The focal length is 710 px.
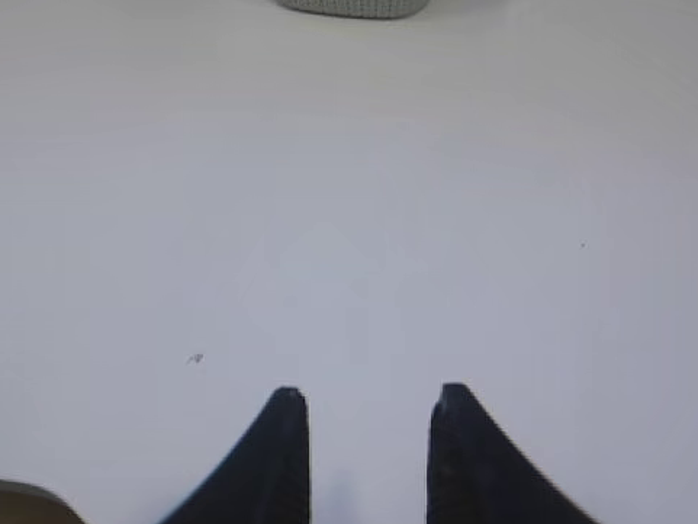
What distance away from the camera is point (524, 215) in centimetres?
41.8

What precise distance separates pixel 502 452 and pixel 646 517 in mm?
265

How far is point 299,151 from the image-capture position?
1.473 ft

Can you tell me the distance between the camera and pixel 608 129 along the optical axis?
0.459 m

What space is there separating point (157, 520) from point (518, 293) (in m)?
0.212

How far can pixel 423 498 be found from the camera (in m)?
0.321

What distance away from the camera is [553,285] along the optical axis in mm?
389

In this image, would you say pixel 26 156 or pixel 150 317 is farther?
pixel 26 156

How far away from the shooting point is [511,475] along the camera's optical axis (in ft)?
0.286

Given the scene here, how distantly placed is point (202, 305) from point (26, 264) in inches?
4.03

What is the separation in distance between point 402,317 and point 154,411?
13.2 centimetres

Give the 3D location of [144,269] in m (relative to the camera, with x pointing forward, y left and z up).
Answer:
(0.397, 0.112, -0.004)

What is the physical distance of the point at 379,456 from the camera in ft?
1.092

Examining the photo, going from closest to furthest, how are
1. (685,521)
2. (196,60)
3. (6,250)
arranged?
1. (685,521)
2. (6,250)
3. (196,60)

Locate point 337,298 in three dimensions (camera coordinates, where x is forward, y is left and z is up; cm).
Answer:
(38.4, 0.6, -2.0)

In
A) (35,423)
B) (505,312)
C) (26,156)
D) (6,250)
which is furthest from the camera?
(26,156)

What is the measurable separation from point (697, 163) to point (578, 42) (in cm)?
13.1

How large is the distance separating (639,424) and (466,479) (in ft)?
0.944

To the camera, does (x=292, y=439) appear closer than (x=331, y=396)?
Yes

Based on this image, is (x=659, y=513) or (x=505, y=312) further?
(x=505, y=312)

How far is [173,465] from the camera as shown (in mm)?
332

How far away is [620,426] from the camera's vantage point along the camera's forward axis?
34.1 centimetres

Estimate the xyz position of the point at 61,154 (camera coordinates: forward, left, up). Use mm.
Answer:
(447, 177, 66)
